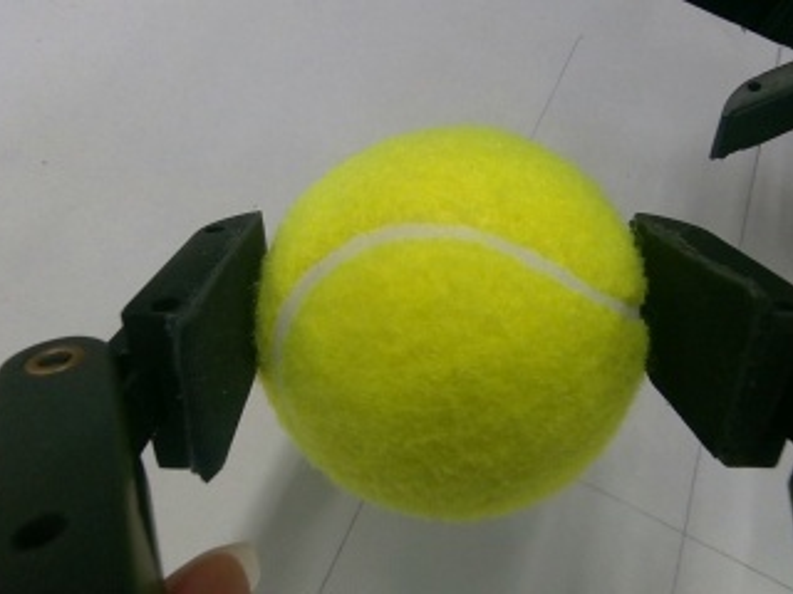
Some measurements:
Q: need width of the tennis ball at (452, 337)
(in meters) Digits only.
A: 0.067
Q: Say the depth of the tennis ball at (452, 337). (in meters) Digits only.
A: 0.081
